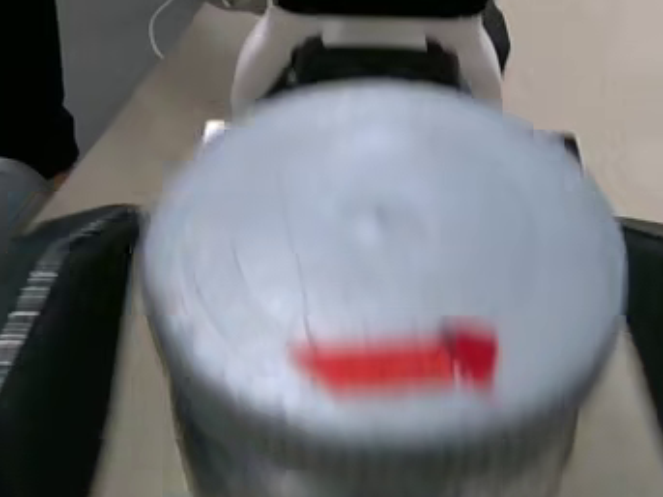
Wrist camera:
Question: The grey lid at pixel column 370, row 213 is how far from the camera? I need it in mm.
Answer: 78 mm.

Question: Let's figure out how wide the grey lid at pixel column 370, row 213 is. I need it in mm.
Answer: 49 mm.

